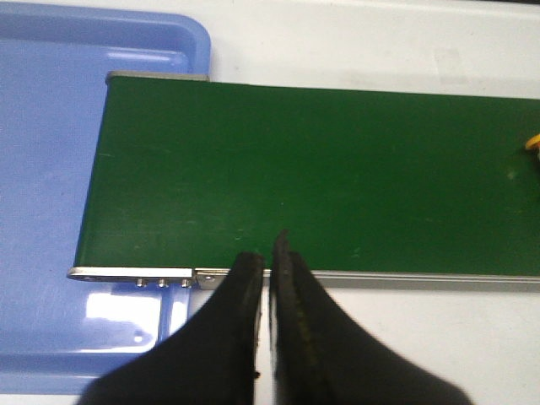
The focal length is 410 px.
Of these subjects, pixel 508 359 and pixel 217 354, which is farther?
pixel 508 359

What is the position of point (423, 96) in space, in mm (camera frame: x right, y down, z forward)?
(124, -71, 338)

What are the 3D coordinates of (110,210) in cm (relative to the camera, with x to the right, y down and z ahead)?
(-10.9, 1.8, 28.1)

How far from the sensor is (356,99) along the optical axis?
332 millimetres

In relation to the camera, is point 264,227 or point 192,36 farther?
point 192,36

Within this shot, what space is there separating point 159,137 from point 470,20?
372 millimetres

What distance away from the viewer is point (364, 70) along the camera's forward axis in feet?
1.398

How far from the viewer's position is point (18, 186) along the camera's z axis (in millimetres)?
351

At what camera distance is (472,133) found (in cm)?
32.8

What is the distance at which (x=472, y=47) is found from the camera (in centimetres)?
44.7

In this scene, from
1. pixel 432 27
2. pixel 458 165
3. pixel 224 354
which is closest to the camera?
pixel 224 354

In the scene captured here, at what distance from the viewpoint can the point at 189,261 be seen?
0.892ft

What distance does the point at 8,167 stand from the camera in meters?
0.356

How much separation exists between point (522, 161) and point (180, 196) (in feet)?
0.854

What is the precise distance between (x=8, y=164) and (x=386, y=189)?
1.030ft

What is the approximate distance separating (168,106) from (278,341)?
0.834 ft

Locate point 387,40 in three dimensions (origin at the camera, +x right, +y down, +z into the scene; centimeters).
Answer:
(12.5, -15.2, 44.4)

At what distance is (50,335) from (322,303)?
0.290m

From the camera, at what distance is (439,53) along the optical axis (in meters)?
0.441

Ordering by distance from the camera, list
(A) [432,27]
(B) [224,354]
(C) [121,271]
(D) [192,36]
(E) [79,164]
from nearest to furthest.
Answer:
(B) [224,354] < (C) [121,271] < (E) [79,164] < (D) [192,36] < (A) [432,27]

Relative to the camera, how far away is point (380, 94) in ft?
1.101

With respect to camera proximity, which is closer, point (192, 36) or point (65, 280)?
point (65, 280)

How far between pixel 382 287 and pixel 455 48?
27.3 cm
